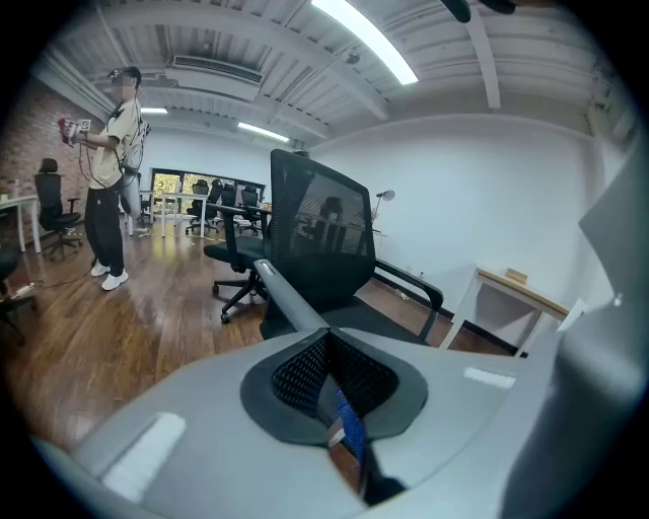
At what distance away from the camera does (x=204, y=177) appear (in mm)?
3484

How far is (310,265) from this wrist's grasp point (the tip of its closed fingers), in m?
0.368

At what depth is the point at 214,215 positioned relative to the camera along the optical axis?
276.9 cm

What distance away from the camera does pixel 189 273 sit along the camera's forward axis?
1.257 meters

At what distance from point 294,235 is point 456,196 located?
7.011 ft

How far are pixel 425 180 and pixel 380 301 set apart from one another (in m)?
1.747

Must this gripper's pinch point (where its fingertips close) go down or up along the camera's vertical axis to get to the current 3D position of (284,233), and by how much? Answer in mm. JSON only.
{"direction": "up", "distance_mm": 111}

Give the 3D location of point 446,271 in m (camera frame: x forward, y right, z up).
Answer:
(1.605, 1.518, -0.197)

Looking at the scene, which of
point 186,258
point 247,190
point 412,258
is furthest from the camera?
point 247,190

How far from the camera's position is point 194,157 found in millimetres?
3022

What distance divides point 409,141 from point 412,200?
3.251 feet

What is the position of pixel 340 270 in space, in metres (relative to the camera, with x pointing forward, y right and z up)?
(0.579, 0.060, -0.056)

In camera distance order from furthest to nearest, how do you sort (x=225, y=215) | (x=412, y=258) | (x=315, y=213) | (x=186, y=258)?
(x=412, y=258) → (x=186, y=258) → (x=225, y=215) → (x=315, y=213)

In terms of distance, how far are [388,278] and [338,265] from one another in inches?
76.30

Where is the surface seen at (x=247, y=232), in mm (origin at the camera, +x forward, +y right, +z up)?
(3574, -1906, 568)

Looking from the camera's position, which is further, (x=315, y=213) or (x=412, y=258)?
(x=412, y=258)

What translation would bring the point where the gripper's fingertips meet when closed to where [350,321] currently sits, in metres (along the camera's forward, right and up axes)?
(0.424, 0.088, -0.192)

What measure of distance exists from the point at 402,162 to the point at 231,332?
289.2 centimetres

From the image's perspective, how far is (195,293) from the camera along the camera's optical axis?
102.7 cm

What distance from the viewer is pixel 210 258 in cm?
169.7

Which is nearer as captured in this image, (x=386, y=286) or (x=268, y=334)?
(x=268, y=334)

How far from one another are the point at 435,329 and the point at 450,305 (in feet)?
1.571

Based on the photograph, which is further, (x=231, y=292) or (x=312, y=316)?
(x=231, y=292)

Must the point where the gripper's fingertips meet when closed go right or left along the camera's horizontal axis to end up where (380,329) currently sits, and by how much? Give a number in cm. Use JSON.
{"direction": "right", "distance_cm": 20.3}

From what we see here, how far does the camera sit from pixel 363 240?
647mm

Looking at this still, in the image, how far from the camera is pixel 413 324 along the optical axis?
1327 mm

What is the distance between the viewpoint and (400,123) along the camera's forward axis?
1.912m
